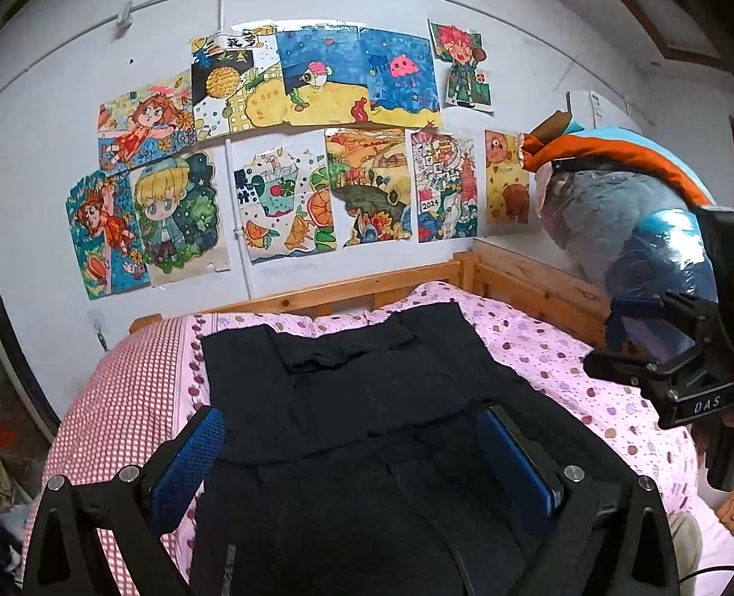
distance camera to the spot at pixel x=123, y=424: 28.7 cm
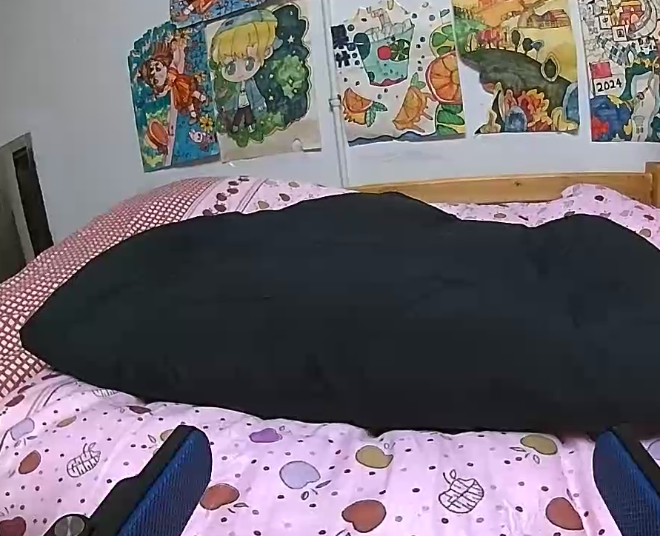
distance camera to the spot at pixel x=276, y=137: 102.0 cm
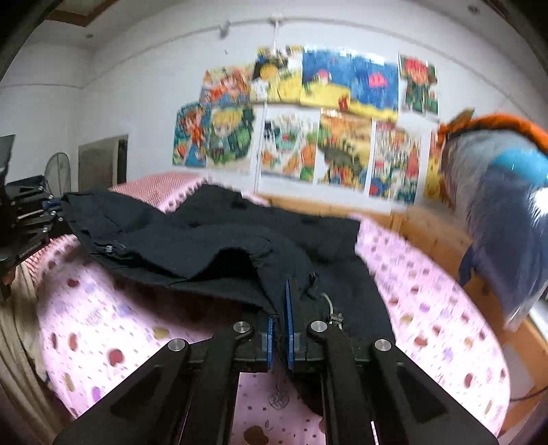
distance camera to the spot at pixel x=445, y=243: 49.1 cm
